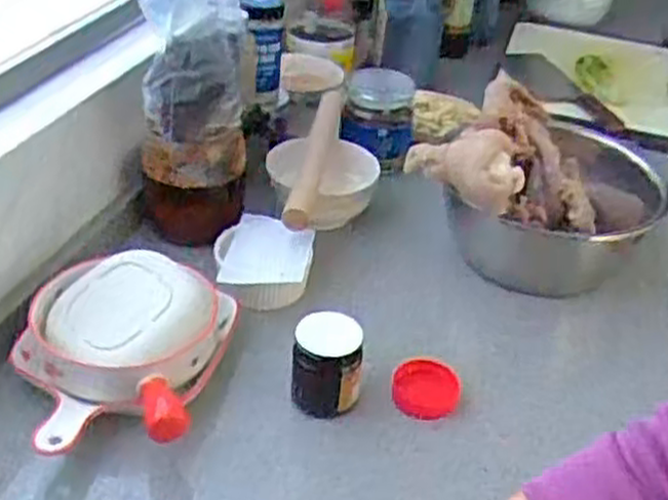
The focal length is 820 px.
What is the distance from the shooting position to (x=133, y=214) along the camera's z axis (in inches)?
32.50

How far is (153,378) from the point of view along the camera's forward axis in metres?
0.650

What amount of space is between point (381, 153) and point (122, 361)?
45.9 cm

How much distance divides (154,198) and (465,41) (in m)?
0.733

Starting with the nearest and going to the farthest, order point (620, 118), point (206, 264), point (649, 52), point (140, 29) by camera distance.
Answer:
1. point (140, 29)
2. point (206, 264)
3. point (620, 118)
4. point (649, 52)

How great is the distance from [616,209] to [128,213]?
57.0 centimetres

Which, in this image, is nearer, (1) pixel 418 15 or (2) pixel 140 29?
(2) pixel 140 29

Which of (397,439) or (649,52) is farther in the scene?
(649,52)

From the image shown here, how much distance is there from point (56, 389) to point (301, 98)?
1.581ft

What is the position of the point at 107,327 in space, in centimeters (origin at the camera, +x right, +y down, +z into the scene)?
(-18.4, 6.3, 67.6)

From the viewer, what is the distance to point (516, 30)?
4.151ft

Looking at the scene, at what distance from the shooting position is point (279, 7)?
930mm

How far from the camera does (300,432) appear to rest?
68.7cm

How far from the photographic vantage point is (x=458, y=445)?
2.275 feet

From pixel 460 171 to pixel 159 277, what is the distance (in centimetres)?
29.5

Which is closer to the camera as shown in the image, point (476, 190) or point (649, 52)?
point (476, 190)

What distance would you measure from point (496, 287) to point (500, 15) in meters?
0.684

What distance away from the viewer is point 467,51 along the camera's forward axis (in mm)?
1382

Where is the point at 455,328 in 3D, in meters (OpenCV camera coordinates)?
(0.115, 0.075, 0.773)

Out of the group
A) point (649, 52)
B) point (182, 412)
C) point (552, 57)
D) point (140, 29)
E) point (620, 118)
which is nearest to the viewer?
point (182, 412)

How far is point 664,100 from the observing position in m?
1.170

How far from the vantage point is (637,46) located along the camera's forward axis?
1.321 metres

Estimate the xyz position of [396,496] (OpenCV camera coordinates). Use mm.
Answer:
(50, 196, 647)
